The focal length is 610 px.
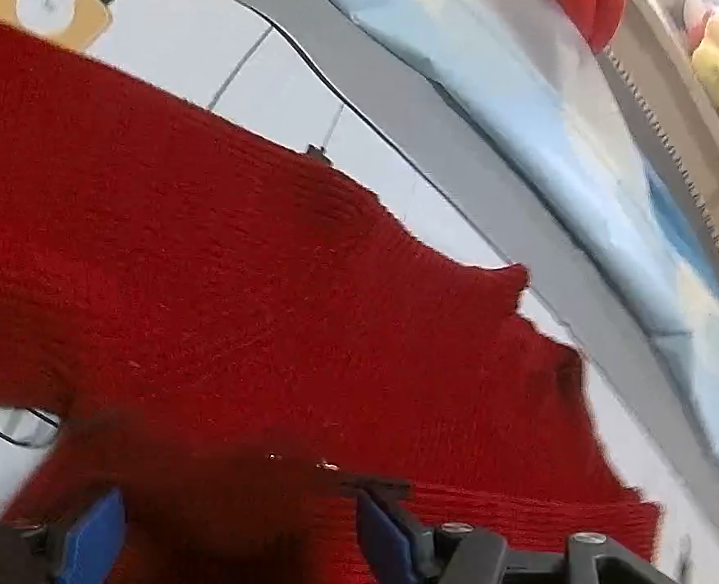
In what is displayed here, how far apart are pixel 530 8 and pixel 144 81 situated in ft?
1.555

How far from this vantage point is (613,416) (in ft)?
1.775

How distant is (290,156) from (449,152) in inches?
7.37

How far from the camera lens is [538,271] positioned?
1.672ft

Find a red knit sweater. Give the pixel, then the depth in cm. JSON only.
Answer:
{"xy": [114, 228], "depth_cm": 23.1}

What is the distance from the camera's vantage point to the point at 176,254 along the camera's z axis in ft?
0.817

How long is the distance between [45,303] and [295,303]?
12.1 centimetres

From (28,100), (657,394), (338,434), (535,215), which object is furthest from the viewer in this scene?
(657,394)

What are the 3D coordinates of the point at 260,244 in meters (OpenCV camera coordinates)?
(-0.046, -0.022, 0.285)

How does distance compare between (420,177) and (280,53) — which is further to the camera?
(420,177)

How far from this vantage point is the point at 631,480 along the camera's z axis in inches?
21.24

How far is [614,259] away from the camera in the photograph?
0.609m

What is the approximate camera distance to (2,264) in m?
0.188

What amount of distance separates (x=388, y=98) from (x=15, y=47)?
27.5cm

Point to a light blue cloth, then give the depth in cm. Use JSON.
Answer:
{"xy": [467, 15], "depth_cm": 56.5}

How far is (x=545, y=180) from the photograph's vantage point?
0.557m

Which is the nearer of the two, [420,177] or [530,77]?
[420,177]

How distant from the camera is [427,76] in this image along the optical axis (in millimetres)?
491

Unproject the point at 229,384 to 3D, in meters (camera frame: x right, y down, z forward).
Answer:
(-0.053, 0.038, 0.244)

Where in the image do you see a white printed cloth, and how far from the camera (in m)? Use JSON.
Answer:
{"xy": [195, 39], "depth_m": 0.317}
